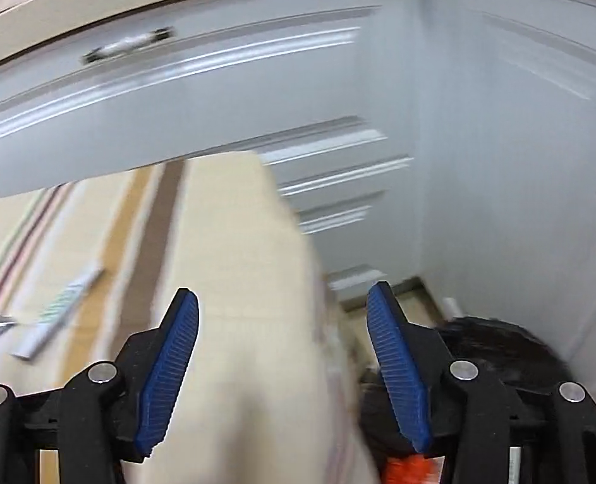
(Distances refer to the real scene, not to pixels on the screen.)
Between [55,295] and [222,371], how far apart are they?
0.151 meters

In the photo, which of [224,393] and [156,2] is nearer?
[224,393]

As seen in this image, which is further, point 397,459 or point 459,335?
point 459,335

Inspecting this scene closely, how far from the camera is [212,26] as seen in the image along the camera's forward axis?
41.8 centimetres

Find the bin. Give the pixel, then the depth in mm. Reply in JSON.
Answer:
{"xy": [498, 345], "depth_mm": 434}

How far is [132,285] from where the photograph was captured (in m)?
0.247

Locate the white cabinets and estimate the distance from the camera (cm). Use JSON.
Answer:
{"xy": [529, 155], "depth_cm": 38.2}

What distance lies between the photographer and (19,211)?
0.350m

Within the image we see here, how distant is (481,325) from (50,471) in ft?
1.476

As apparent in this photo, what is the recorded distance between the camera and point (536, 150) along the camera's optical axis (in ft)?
1.202

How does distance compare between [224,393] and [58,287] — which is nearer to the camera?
[224,393]

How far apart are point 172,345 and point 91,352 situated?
0.484 ft

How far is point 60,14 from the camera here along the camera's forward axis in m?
0.338

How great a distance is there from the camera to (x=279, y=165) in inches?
22.80

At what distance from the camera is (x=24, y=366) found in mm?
196

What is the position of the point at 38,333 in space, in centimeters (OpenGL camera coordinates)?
(-16.4, -6.3, -20.4)

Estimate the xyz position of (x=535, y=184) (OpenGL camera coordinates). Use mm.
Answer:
(276, 59, -387)

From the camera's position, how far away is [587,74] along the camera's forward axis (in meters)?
0.257

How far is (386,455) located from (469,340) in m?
0.174
